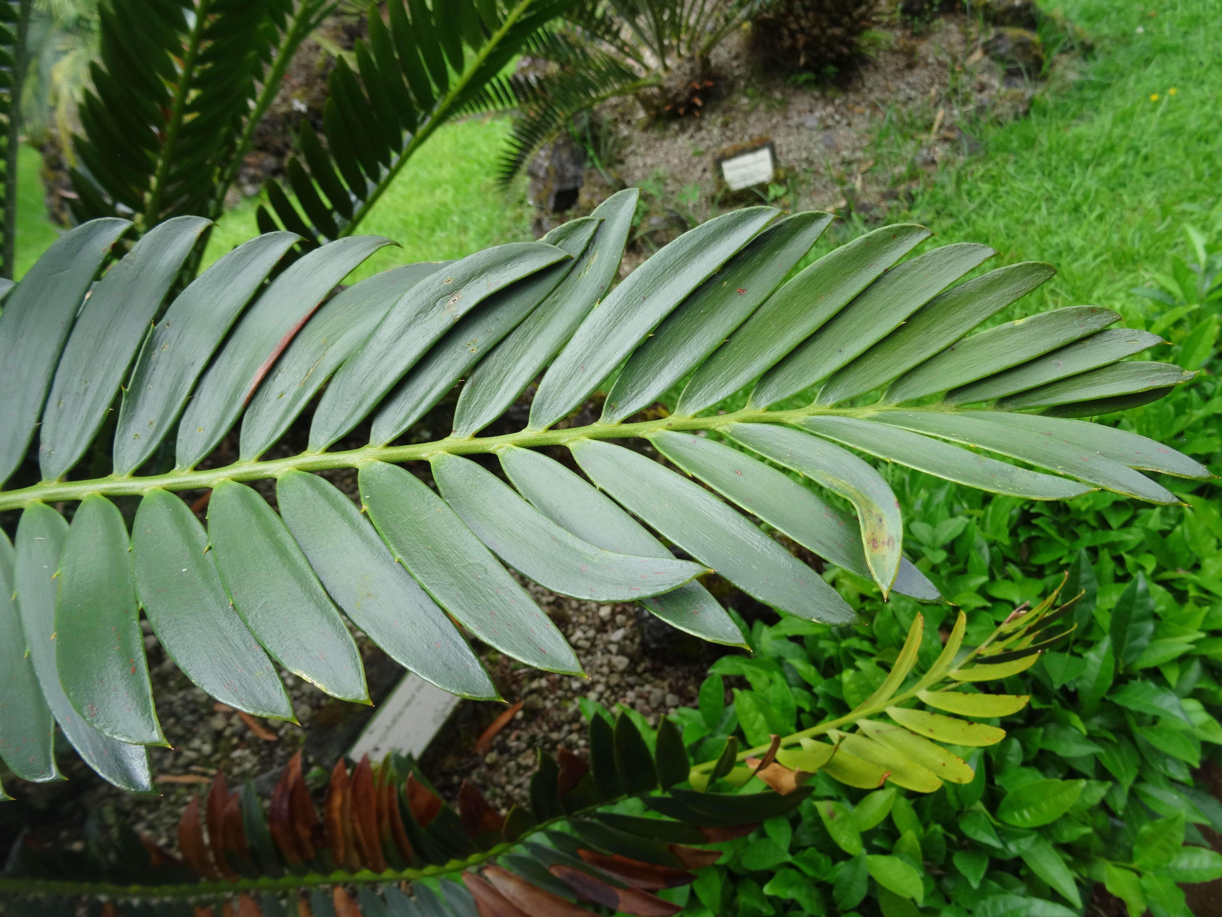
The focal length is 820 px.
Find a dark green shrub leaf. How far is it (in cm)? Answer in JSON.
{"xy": [1132, 623], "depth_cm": 67.3}
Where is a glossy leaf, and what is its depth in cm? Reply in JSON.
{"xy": [1028, 450], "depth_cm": 38.6}
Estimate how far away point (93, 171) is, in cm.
73.5
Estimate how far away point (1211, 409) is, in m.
0.805
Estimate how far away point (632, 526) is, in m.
0.398
